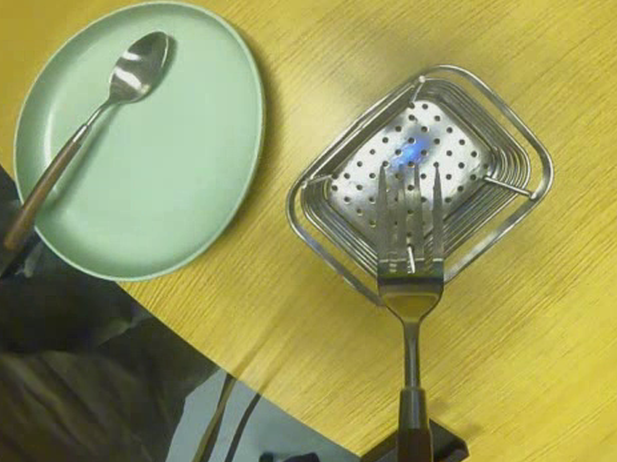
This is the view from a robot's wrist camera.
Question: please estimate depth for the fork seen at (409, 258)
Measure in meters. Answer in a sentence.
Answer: The z-distance from the camera to the fork seen at (409, 258) is 0.158 meters.

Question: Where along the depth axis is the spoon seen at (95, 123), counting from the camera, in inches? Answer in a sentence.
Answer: The depth of the spoon seen at (95, 123) is 11.0 inches.

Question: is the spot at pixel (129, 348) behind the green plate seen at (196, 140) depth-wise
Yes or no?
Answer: yes

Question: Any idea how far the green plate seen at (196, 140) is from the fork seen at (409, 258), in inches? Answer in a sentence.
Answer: Taking depth into account, the green plate seen at (196, 140) and the fork seen at (409, 258) are 7.0 inches apart.

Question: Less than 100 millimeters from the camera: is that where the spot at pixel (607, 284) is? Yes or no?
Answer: no

